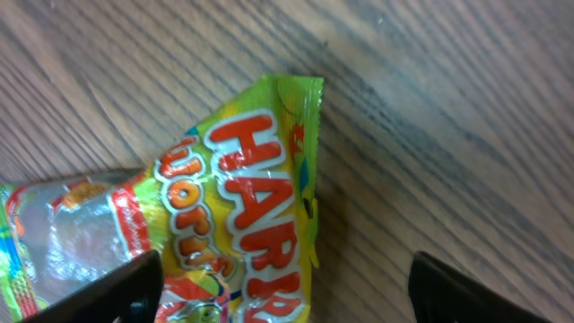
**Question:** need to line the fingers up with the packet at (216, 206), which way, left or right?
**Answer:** left

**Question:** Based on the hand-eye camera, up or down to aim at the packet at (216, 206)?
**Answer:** up

